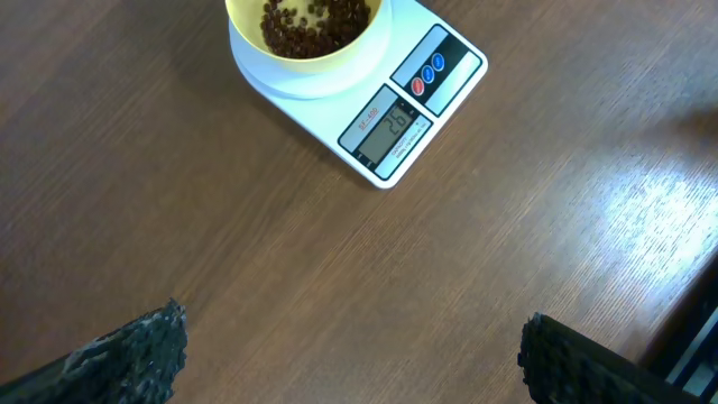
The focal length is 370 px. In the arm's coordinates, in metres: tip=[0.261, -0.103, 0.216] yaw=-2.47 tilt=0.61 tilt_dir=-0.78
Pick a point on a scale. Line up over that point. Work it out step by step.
Scale: at (375, 107)
Spot straight below the gripper: (377, 280)
Offset right in the picture ≈ -0.003 m
Offset up in the picture ≈ 0.149 m
Picture right, in the arm's axes = (cos(yaw), sin(yaw)) = (cos(-2.47), sin(-2.47)) = (-0.783, -0.622)
Picture up, in the arm's axes = (-sin(yaw), cos(yaw)) = (0.622, -0.783)
Move = offset right × picture right + offset up × picture up = -0.003 × (-0.783, -0.622) + 0.149 × (0.622, -0.783) = (0.095, -0.115) m
Goal = tip + move = (0.261, -0.103) + (0.095, -0.115) = (0.356, -0.218) m
Length of the move = √(0.095² + (-0.115)²) = 0.149 m
Lined up before moving (within 0.02 m)? 0.149 ≥ 0.02, so no
